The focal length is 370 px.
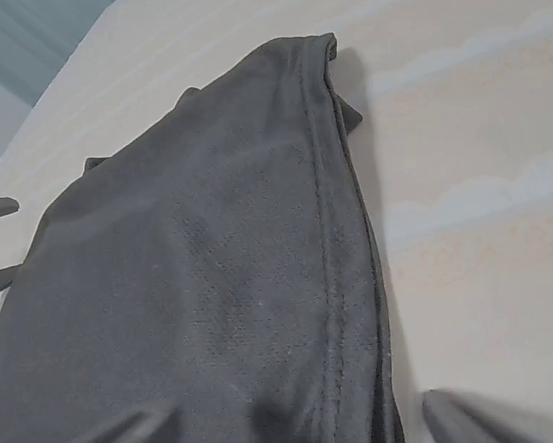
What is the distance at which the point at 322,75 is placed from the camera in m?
0.157

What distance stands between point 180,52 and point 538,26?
327 millimetres

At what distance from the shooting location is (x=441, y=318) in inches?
3.94

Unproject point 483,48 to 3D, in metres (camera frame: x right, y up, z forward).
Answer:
(0.089, 0.075, 0.137)

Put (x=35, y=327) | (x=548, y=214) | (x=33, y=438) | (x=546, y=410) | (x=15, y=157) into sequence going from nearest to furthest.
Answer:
(x=546, y=410)
(x=548, y=214)
(x=33, y=438)
(x=35, y=327)
(x=15, y=157)

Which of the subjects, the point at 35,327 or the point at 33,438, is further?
the point at 35,327

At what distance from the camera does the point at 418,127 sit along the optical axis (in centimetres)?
13.8

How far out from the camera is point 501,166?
0.361ft

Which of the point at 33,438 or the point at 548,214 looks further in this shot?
the point at 33,438

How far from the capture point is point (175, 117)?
24.1cm

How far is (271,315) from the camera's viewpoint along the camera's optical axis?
0.140m

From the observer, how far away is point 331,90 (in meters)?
0.150

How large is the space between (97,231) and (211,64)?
16.0cm

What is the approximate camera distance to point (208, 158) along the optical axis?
203mm

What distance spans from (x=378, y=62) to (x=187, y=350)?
16.2cm

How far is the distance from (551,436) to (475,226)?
0.208 feet

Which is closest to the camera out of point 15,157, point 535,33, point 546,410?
point 546,410

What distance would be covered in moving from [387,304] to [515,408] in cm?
4.8

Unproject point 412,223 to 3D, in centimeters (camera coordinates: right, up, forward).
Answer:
(4.6, -0.1, 12.0)

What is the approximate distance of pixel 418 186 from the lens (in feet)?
0.413

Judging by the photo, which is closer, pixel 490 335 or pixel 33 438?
pixel 490 335

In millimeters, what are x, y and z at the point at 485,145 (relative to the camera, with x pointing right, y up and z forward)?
(73, 26, 117)

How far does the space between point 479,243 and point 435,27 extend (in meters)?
0.118
